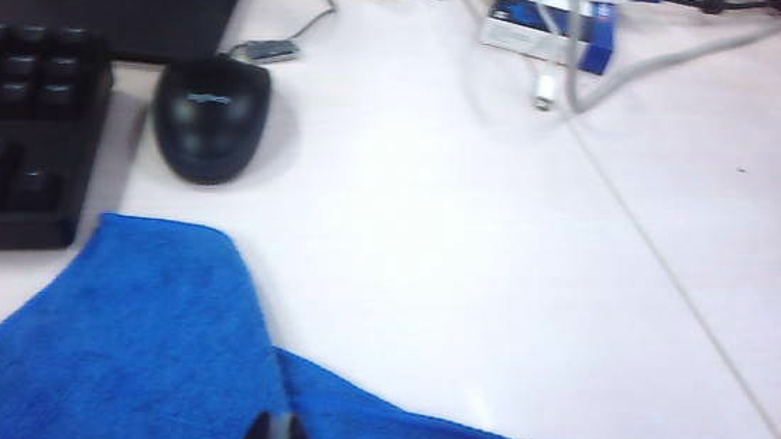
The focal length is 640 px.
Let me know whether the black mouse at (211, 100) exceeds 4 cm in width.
yes
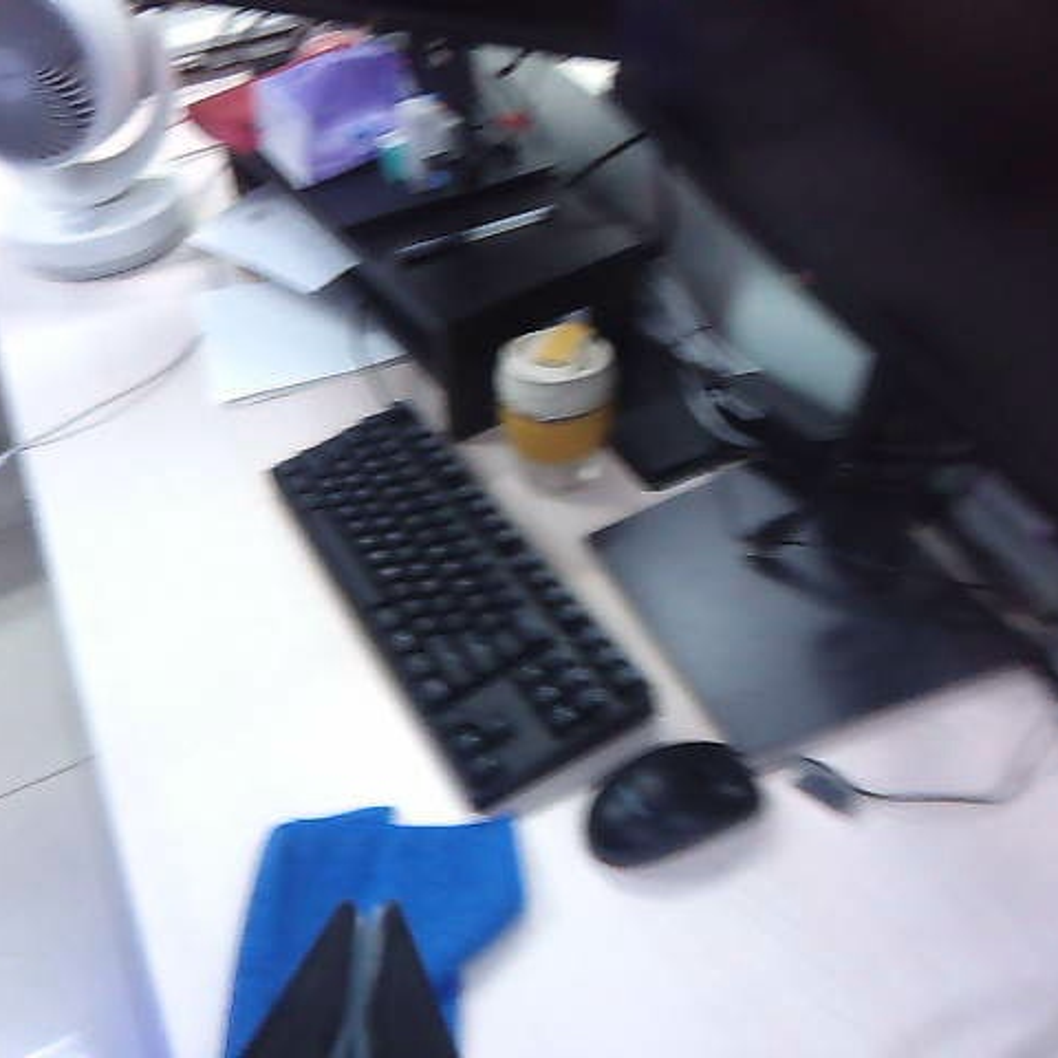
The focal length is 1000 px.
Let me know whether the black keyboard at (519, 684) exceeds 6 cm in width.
yes
